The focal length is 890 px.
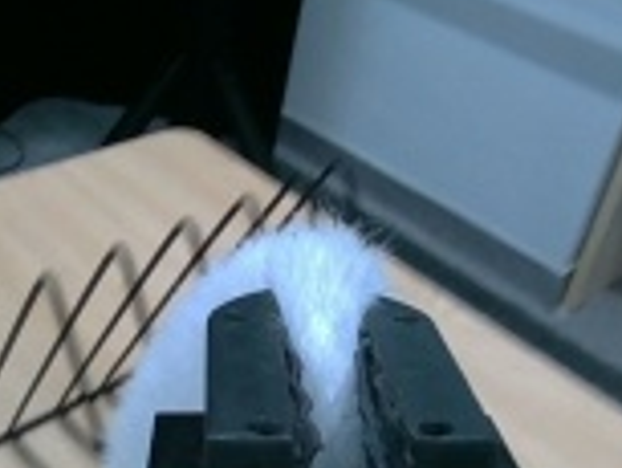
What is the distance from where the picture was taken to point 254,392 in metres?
0.085

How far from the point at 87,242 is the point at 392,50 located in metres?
1.240

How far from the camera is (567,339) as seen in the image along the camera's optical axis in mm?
1593

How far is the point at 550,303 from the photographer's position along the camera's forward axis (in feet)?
5.471

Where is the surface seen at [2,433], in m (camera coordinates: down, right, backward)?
(0.108, -0.169, -0.462)

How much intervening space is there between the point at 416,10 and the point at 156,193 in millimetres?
1124

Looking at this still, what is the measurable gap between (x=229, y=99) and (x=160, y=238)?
1050mm

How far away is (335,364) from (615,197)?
1532 millimetres

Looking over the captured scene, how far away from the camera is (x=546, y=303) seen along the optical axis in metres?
1.673

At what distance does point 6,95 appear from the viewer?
183.7 centimetres

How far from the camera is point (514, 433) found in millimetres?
527

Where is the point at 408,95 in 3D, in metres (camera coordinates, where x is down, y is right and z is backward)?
(-0.265, 0.184, -1.770)

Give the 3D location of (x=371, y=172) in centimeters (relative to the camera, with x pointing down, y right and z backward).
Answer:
(-12.4, 12.2, -188.3)

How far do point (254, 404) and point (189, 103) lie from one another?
1682 millimetres

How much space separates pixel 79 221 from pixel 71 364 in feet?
0.506

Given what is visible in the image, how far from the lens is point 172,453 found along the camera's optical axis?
0.085m

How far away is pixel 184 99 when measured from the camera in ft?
5.677

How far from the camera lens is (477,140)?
5.544 ft
